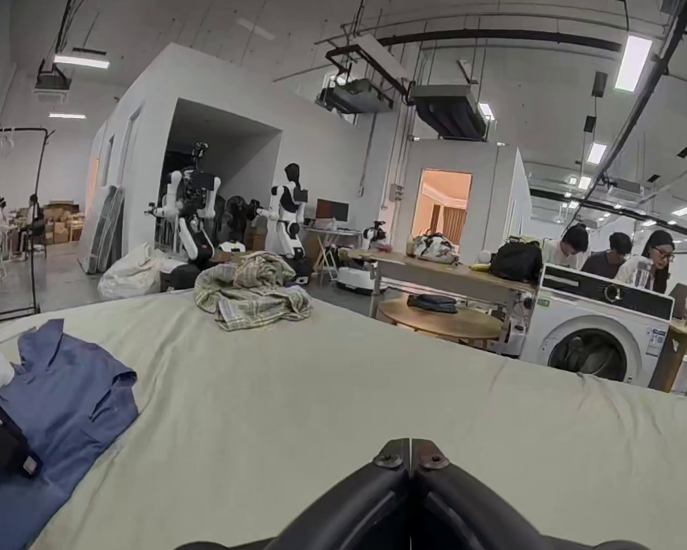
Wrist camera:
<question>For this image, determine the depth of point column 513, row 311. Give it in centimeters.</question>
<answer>128 cm</answer>
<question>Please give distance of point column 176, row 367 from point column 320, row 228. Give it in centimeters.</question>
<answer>440 cm</answer>
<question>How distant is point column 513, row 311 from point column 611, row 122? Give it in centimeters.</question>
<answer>767 cm</answer>
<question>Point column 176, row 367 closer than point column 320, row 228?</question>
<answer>yep</answer>
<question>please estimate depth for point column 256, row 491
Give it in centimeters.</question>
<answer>26 cm</answer>
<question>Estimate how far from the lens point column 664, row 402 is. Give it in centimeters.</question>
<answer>42 cm</answer>
